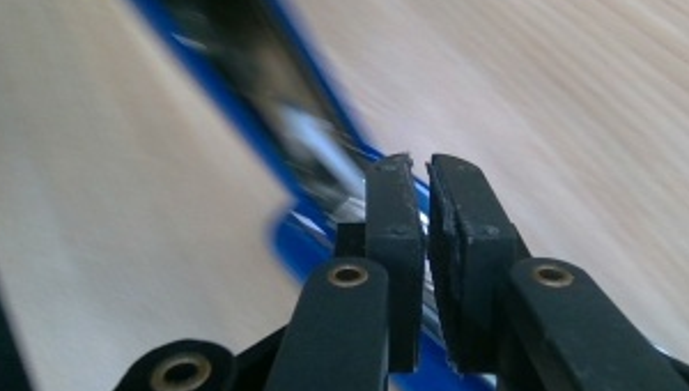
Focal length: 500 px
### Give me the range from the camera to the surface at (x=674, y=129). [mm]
169 mm.

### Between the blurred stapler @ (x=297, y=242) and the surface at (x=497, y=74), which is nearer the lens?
The blurred stapler @ (x=297, y=242).

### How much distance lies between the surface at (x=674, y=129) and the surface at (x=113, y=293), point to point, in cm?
20.1 cm.

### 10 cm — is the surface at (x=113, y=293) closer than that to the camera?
No.

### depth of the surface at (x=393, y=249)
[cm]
6.9 cm.

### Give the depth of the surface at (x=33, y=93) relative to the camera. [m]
0.208 m.

